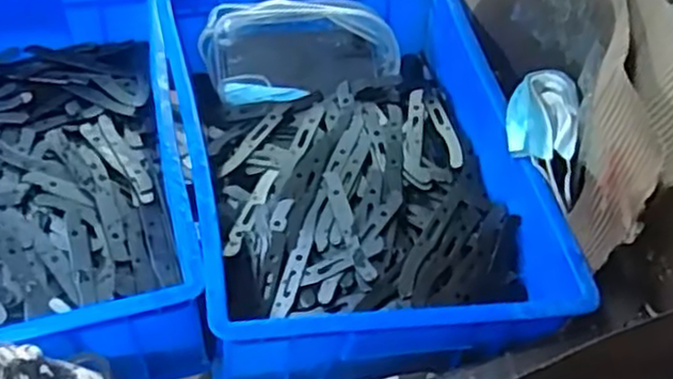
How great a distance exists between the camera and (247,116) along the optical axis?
0.772 meters

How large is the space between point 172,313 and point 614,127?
13.64 inches

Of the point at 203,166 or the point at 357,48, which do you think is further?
the point at 357,48

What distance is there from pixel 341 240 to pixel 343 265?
0.027 m

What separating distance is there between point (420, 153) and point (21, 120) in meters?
0.400

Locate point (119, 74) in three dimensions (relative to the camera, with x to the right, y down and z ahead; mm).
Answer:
(-232, -124, 790)

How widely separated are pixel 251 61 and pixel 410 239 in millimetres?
299

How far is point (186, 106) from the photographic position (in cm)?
65.1

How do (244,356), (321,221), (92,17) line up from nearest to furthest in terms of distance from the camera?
(244,356) → (321,221) → (92,17)

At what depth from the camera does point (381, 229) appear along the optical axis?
666mm

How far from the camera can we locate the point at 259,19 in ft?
2.525

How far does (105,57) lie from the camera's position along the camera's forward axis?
31.70 inches

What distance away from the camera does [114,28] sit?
814mm

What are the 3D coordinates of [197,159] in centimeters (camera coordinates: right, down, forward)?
(-11.6, -2.5, 61.7)

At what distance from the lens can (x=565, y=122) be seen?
24.70 inches

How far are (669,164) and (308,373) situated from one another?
322 mm

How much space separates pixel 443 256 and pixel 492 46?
24.3cm

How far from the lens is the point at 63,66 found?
79.7 cm

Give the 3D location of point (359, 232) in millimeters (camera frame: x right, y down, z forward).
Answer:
(21, 39, 664)

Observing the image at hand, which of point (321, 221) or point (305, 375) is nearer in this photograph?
point (305, 375)

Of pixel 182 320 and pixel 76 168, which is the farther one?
pixel 76 168

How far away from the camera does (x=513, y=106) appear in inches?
25.46

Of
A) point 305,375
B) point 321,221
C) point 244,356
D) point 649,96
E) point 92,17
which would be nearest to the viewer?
point 649,96
